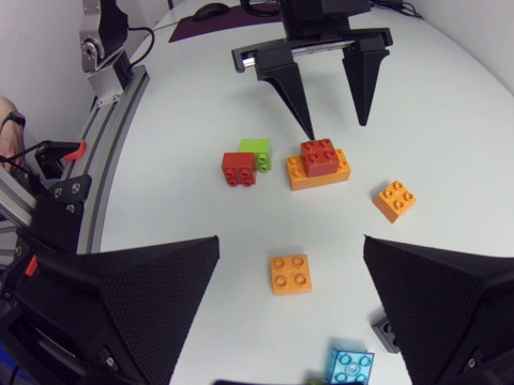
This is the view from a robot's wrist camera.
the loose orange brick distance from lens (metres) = 0.189
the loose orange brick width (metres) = 0.032
